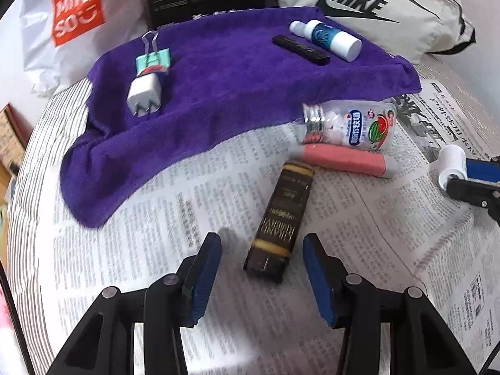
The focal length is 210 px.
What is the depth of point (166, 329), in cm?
5.0
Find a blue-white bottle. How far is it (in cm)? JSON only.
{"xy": [328, 37], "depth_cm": 21.8}
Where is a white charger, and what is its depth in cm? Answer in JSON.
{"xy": [145, 93], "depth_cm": 15.5}
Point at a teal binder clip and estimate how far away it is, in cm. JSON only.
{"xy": [153, 58], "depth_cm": 19.8}
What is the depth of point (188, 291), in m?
0.071
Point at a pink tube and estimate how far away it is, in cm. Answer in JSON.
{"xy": [346, 160], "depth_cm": 14.6}
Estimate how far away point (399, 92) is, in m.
0.209
